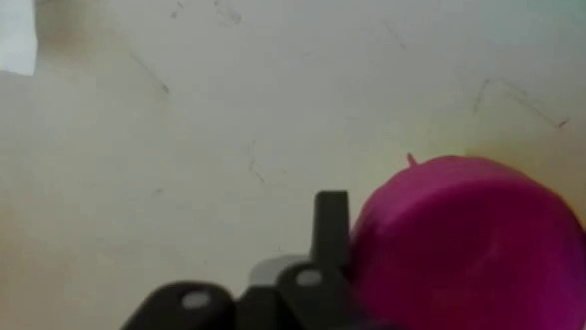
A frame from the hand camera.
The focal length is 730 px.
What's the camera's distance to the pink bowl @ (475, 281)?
19 cm
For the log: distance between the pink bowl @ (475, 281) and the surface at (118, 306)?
13 cm
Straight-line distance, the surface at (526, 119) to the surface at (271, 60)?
9 cm
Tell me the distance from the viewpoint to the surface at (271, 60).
22 cm
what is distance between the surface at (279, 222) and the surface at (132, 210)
5 cm
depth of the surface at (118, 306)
26 cm
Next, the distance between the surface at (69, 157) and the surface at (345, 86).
9 cm
